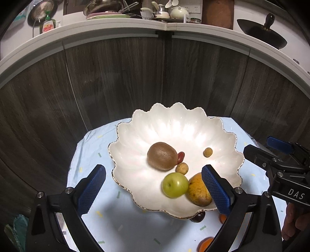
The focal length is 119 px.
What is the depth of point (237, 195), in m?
0.058
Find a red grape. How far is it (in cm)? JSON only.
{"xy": [181, 156], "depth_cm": 25.8}
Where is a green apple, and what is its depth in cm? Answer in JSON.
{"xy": [174, 185], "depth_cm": 18.5}
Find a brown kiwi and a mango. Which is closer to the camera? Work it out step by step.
Brown kiwi: pixel (162, 156), depth ≈ 22.4 cm
Mango: pixel (199, 191), depth ≈ 17.3 cm
Depths: 17.3 < 22.4
Closer to the camera: mango
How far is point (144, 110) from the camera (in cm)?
61.3
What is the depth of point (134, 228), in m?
0.161
